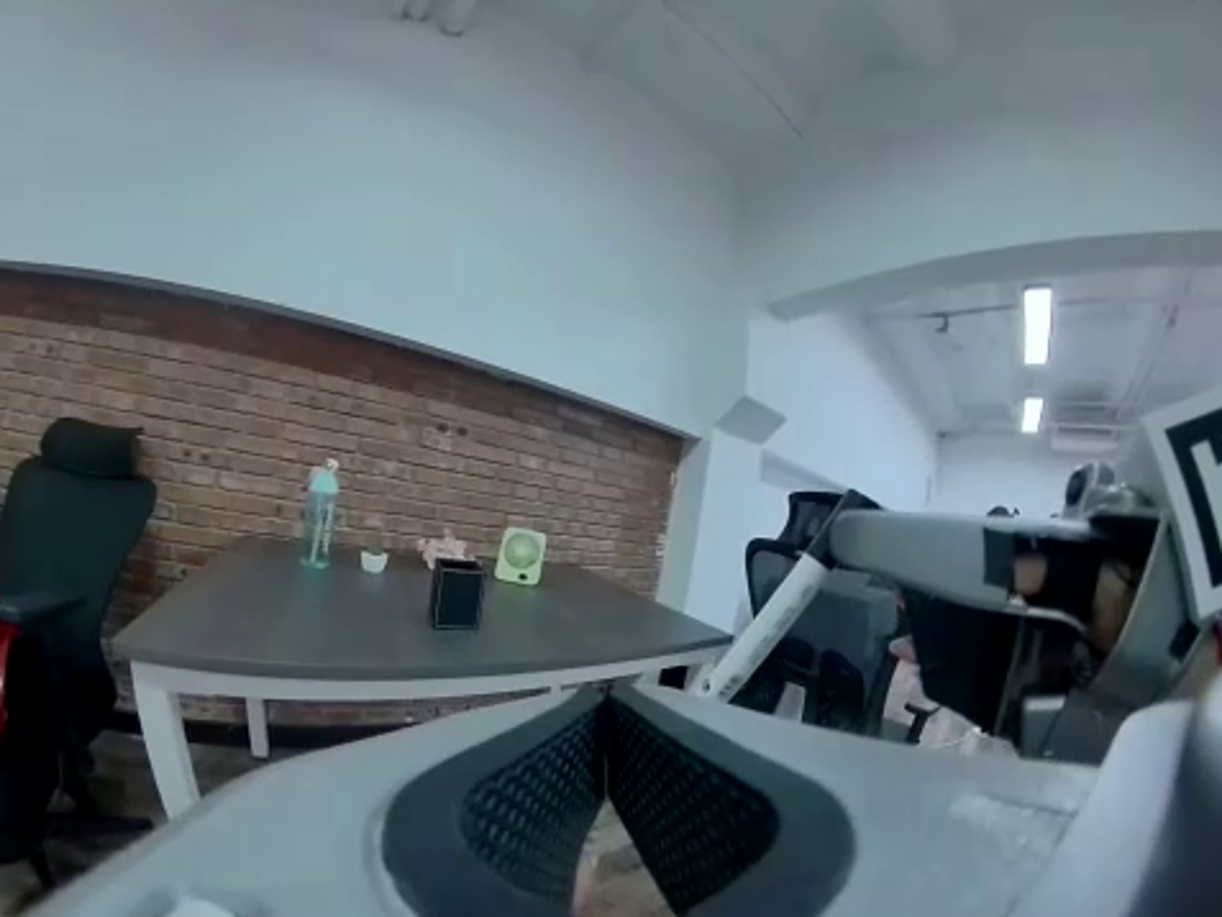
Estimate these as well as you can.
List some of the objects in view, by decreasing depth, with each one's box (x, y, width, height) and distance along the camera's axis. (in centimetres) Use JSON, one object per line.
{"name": "green square clock", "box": [494, 528, 52, 56], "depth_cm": 115.3}
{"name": "black office chair", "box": [733, 494, 166, 241], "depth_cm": 91.8}
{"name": "light blue bottle", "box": [300, 458, 41, 111], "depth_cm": 82.9}
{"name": "black box", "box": [430, 558, 54, 72], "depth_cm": 68.9}

